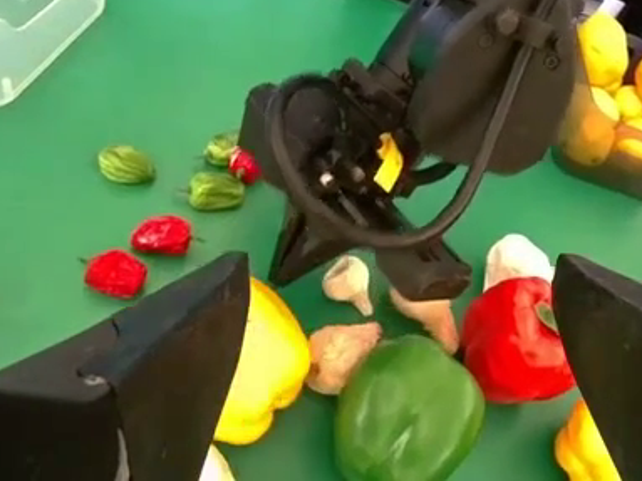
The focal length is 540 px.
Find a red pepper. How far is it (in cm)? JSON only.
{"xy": [513, 349], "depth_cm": 32.0}
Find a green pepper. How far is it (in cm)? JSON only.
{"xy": [409, 403], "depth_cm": 27.9}
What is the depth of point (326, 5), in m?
0.630
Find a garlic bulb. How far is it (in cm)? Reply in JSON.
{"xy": [346, 279], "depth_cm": 37.0}
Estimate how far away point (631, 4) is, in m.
0.871
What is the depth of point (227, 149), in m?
0.421
